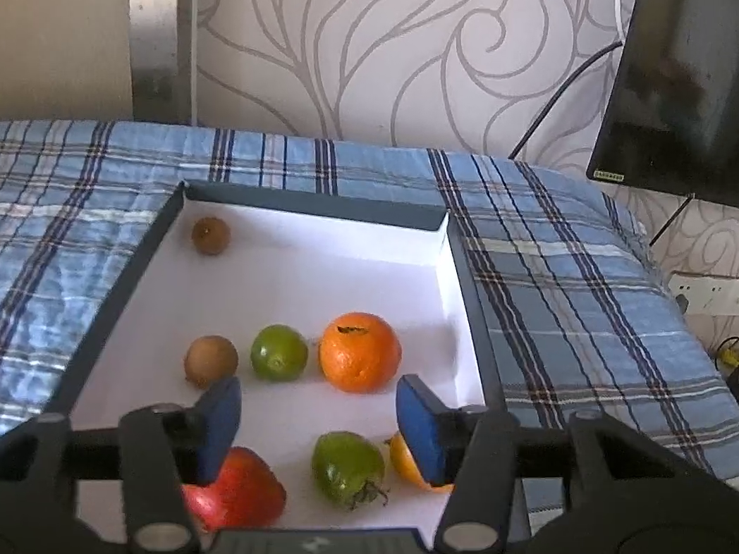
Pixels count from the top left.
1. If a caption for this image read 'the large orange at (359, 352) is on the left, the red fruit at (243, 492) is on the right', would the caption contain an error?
Yes.
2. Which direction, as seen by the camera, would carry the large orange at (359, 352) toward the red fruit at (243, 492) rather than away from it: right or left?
Left.
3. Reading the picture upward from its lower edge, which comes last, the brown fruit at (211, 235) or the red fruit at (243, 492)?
The brown fruit.
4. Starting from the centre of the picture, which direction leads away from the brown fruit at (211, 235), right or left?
Right.
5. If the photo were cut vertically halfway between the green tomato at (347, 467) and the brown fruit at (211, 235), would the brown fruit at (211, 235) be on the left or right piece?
Left.
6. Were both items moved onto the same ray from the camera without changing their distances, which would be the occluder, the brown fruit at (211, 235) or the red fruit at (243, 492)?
The red fruit.
